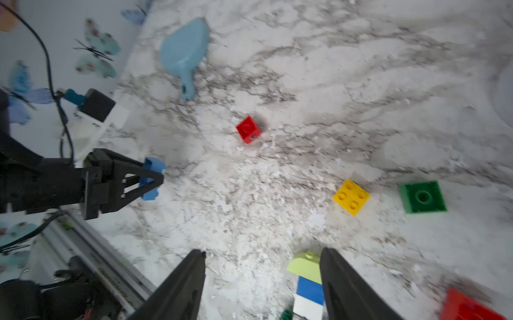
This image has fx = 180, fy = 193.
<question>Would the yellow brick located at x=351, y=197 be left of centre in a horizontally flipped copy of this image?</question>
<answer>yes</answer>
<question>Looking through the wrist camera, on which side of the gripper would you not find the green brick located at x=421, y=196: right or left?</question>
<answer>left</answer>
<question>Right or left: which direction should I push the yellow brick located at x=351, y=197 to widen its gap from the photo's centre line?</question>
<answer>right</answer>
